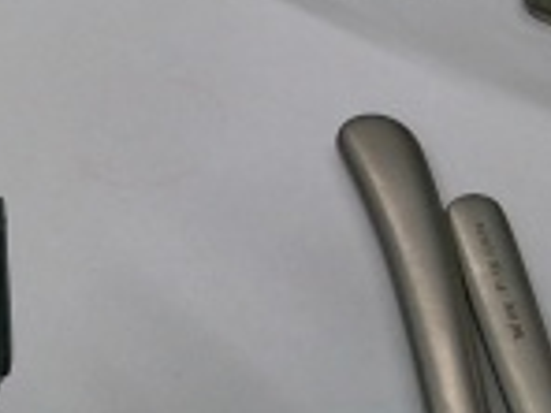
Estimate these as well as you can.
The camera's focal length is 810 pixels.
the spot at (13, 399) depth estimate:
0.16 metres
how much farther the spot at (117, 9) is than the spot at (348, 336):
0.08 metres
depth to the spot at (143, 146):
0.20 metres
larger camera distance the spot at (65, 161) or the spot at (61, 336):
the spot at (65, 161)
